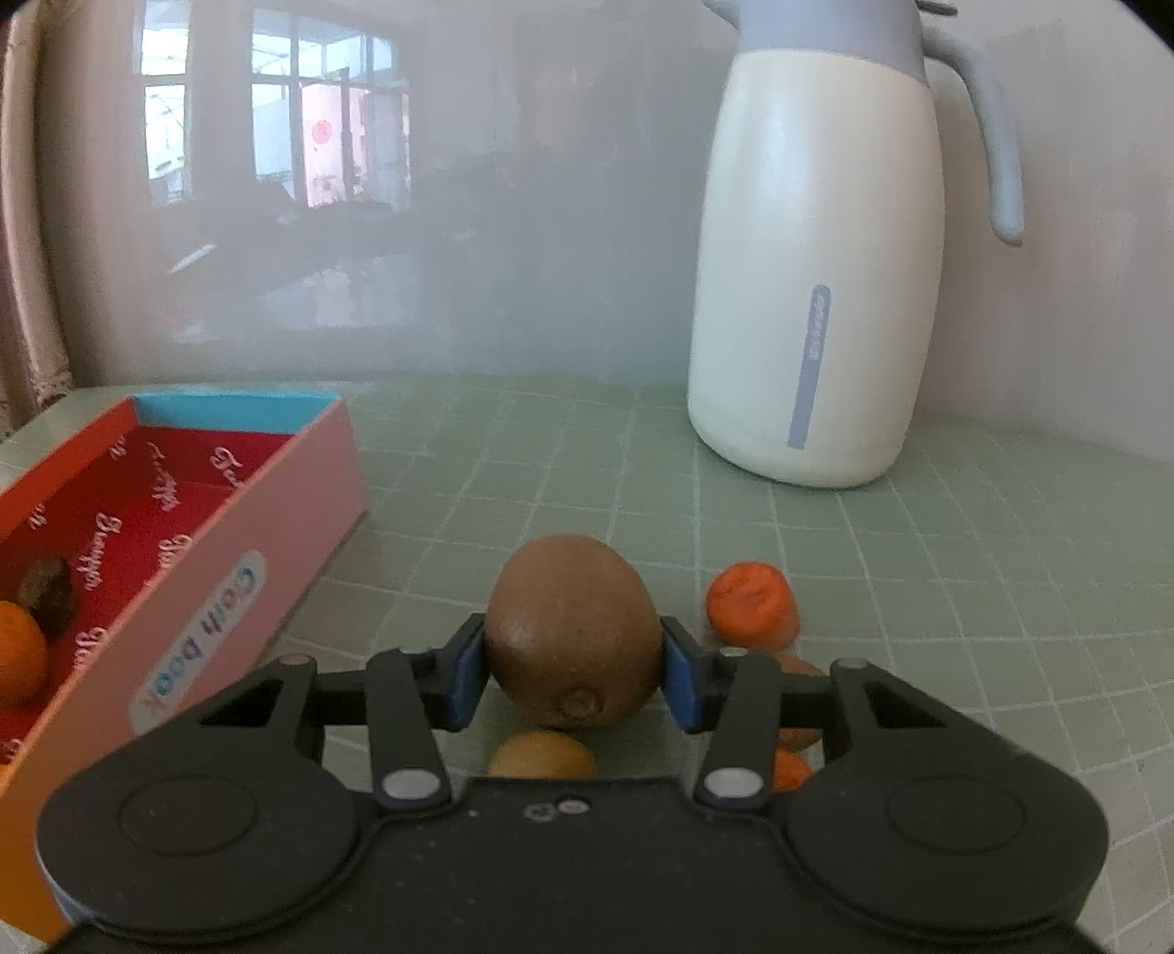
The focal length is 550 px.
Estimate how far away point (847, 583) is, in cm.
20.1
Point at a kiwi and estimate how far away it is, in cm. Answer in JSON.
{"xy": [572, 624], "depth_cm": 11.5}
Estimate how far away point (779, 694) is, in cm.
7.8
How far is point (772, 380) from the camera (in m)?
0.233
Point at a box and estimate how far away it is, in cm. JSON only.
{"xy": [193, 511], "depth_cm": 23.9}
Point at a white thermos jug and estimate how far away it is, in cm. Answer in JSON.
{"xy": [825, 203], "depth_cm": 18.8}
